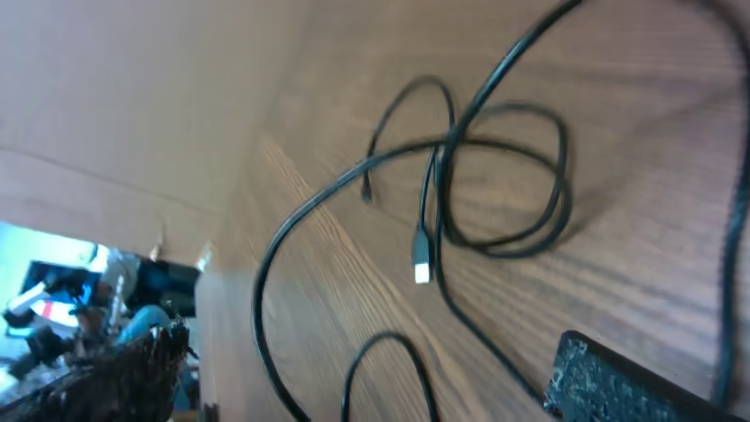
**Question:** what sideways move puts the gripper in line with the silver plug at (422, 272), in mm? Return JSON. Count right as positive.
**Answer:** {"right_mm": 39}

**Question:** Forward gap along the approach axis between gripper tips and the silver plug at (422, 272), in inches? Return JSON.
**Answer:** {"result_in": 7.2}

